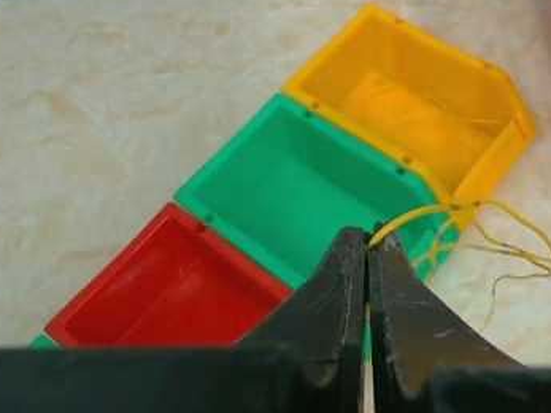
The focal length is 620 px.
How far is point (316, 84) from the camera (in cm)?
52.6
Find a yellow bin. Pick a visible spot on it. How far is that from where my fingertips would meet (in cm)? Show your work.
Where the fingertips would meet: at (369, 243), depth ≈ 14.9 cm
Yellow bin: at (437, 107), depth ≈ 57.6 cm
Forward = object depth - fingertip depth = 57.6 - 14.9 = 42.7 cm
Right of the fingertips ≈ 6.6 cm
Down from the fingertips ≈ -7.1 cm
Distance = √(forward² + right² + down²) = √(42.7² + 6.6² + (-7.1)²) = 43.8 cm
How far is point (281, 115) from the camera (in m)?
0.503
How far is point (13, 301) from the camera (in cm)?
50.5
